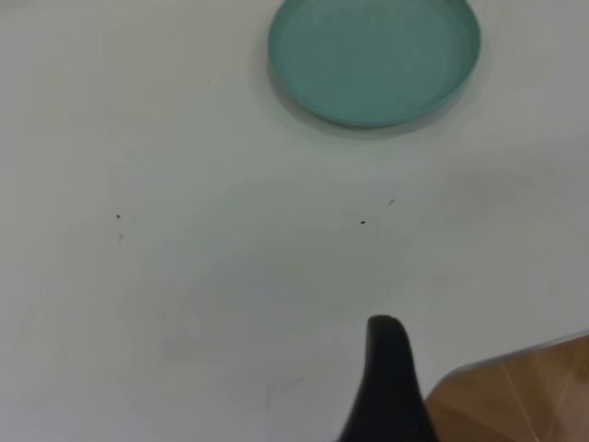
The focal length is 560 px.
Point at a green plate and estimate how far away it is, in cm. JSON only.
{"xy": [374, 56], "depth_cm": 54.1}
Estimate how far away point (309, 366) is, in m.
0.418
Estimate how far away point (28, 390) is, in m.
0.425
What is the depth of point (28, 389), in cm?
42.6
